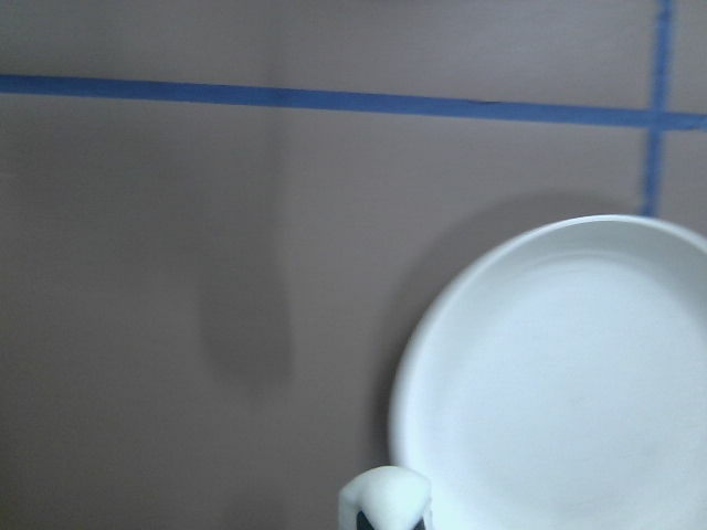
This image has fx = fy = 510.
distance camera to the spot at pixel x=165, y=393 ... 0.263 metres
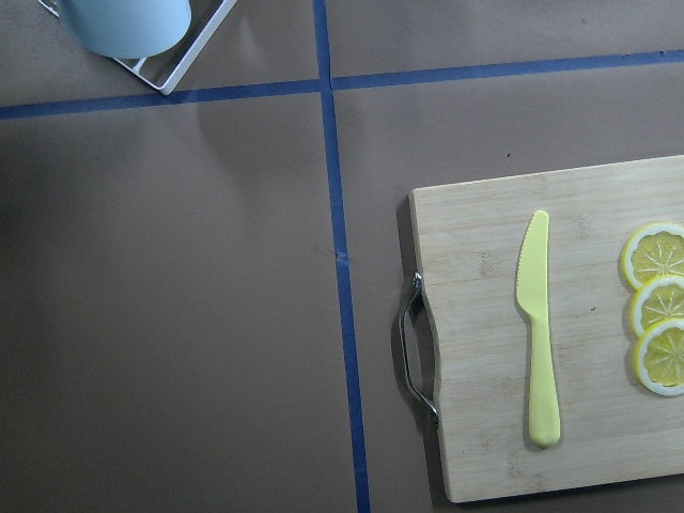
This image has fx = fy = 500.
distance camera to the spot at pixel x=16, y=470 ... 0.378 metres
